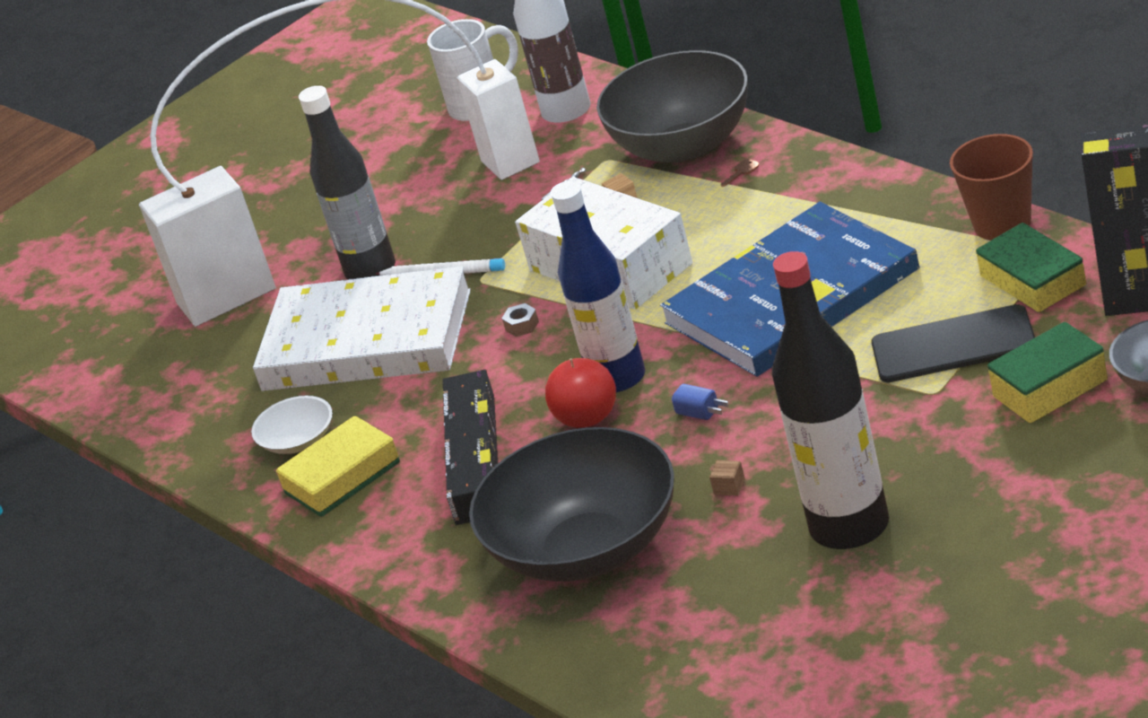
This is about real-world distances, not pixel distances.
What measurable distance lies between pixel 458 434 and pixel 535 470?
11.5 cm

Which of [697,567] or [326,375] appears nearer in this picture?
[697,567]

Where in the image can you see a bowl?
(574, 503)

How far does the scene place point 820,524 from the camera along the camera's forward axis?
2.615 metres

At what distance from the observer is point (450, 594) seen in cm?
270.0

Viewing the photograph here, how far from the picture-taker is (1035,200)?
454.4cm

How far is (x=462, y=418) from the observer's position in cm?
285.8

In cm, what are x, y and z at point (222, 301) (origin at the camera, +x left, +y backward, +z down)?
(39.1, -317.1, -6.4)

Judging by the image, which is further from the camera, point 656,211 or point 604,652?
point 656,211

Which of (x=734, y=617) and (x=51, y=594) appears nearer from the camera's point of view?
(x=734, y=617)

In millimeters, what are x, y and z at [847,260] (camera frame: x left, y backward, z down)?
(-282, -2941, -101)

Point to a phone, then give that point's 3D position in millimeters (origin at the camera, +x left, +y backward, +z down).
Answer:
[951,343], at (-373, -2816, -16)

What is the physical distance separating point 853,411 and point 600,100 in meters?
0.796

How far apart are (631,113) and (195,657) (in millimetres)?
1265

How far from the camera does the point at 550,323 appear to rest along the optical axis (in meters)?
3.020

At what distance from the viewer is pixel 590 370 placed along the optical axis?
282.9 centimetres

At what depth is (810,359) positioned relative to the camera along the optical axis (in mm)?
2508

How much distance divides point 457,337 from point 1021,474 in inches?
26.68

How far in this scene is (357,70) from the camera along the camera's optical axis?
139.98 inches
